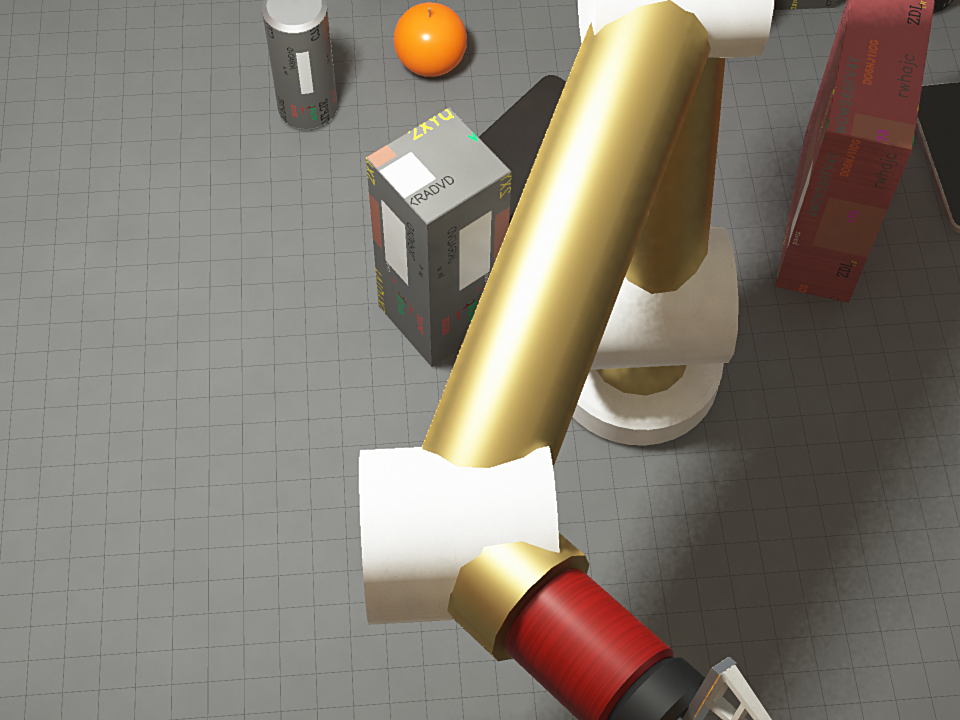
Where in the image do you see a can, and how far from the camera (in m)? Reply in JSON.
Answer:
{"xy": [301, 61], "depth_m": 1.292}

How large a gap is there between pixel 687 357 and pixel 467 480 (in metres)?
0.306

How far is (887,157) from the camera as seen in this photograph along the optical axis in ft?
3.689

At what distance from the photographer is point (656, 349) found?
1.124m

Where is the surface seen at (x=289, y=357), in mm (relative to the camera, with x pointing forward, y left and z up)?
(1260, 154, 2)

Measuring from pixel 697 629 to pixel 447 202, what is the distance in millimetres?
365

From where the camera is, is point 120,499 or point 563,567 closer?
point 563,567

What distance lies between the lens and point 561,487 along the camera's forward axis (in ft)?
3.956

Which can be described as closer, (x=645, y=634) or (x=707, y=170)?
(x=645, y=634)

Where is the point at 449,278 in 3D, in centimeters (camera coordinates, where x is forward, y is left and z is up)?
(116.3, 2.3, 6.1)

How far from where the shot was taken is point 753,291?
4.254 feet

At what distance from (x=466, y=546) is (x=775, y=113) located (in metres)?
0.670

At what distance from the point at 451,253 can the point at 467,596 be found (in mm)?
337

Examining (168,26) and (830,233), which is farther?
(168,26)

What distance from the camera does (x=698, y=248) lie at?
43.15 inches

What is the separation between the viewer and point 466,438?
0.896m

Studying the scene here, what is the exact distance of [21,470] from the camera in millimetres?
1208

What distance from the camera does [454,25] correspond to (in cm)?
136.6
